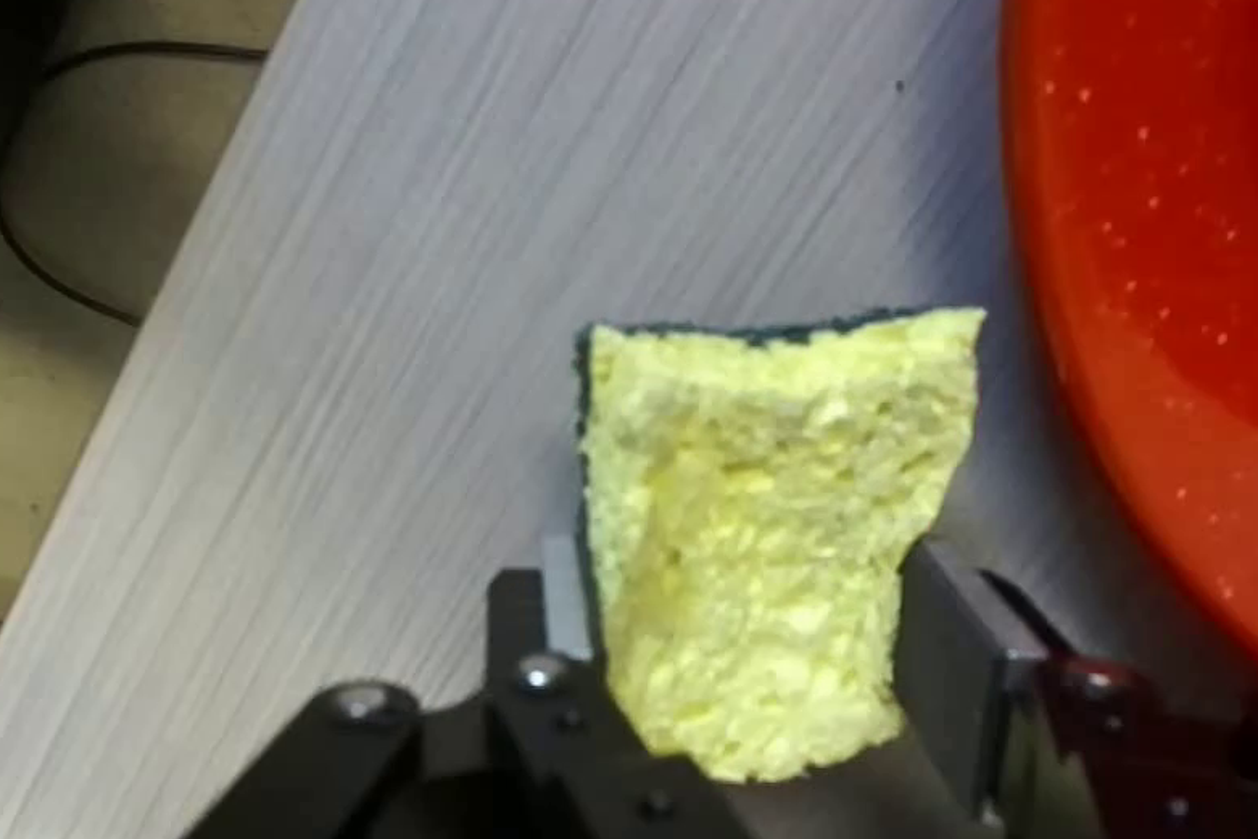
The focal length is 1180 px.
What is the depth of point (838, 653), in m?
0.166
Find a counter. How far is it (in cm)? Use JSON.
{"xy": [390, 382], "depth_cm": 18.0}
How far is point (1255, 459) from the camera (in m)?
0.167
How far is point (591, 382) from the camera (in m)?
0.154
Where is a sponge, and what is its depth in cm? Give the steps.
Pixel: (794, 496)
Edge pixels: (778, 336), (800, 775)
Span in pixels = sqrt((800 - 778)^2 + (775 - 336)^2) = 440 px
Real span ≈ 6.3 cm
Depth = focal length * real span / span in pixels = 1180 * 6.3 / 440 = 16.9 cm
